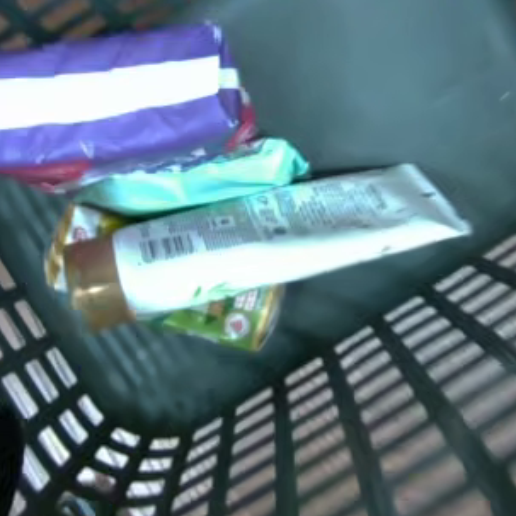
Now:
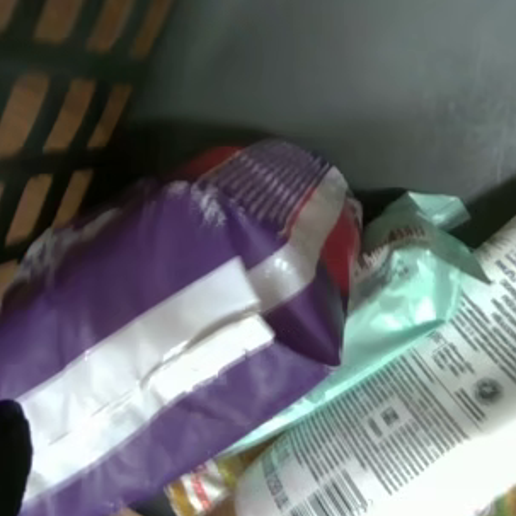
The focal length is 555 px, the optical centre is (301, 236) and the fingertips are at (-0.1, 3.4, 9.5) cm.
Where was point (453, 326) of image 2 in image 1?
[277, 202]
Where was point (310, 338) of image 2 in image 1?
[229, 107]
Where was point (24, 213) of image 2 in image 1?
[57, 16]
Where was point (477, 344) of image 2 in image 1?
[285, 214]
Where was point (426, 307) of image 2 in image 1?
[271, 173]
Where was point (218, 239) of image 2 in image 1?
[215, 47]
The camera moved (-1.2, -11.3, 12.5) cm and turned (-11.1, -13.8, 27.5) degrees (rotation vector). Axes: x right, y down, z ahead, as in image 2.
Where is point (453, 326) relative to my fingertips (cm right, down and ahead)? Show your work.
Same point in image 1: (277, 202)
Lens distortion: small
Corrected for the turn = (277, 202) rotated by (11.1, 13.8, -27.5) degrees = (368, 77)
Parallax in y = 77 - 326 = -249 px
Pixels from centre = 77 - 236 = -159 px
Depth = (focal length * move down - pixels from centre * move ahead) / parallax = (555 * (-11.3) - (-159) * 12.5) / (-249) = (-6271.5 - (-1987.5)) / (-249) = -4284 / (-249) = 17.2 cm
Right of the camera = (x - centre x) * depth / focal length = (453 - 301) * 17.2 / 555 = 4.7 cm
Down from the camera = (y - centre y) * depth / focal length = (326 - 236) * 17.2 / 555 = 2.8 cm
From the fingertips = (right, down, depth) - fingertips = (4.7, 2.8, 17.2) - (-0.1, 3.4, 9.5) = (4.8, -0.6, 7.7) cm
Is that point where the fingertips would close? no
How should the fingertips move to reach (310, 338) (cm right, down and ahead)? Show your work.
Same point in image 1: (229, 107)
Lens distortion: small
Corrected for the turn = (229, 107) rotated by (11.1, 13.8, -27.5) degrees = (278, 13)
Parallax in y = 13 - 338 = -325 px
Pixels from centre = 13 - 236 = -223 px
Depth = (focal length * move down - pixels from centre * move ahead) / parallax = (555 * (-11.3) - (-223) * 12.5) / (-325) = (-6271.5 - (-2787.5)) / (-325) = -3484 / (-325) = 10.7 cm
Right of the camera = (x - centre x) * depth / focal length = (310 - 301) * 10.7 / 555 = 0.2 cm
Down from the camera = (y - centre y) * depth / focal length = (338 - 236) * 10.7 / 555 = 2.0 cm
From the fingertips = (right, down, depth) - fingertips = (0.2, 2.0, 10.7) - (-0.1, 3.4, 9.5) = (0.3, -1.4, 1.2) cm
Is that point where the fingertips would close? no
